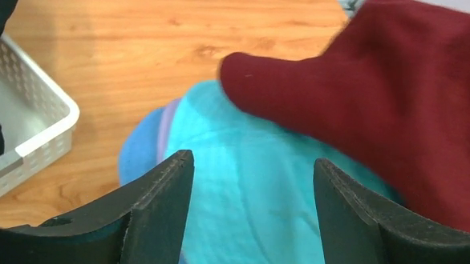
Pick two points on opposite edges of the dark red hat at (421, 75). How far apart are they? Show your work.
True span ≈ 7.9 cm
Edges: (368, 166), (459, 12)
Apparent span = √((459 − 368)² + (166 − 12)²) = 179 px
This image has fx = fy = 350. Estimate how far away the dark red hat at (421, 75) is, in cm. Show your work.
Depth = focal length × true span ÷ apparent span = 350 × 7.9 ÷ 179 = 15.4 cm
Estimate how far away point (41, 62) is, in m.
0.432
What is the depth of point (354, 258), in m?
0.088
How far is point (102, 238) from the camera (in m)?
0.063
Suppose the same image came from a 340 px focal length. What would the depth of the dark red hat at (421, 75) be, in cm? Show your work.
Depth = focal length × true span ÷ apparent span = 340 × 7.9 ÷ 179 = 15.0 cm
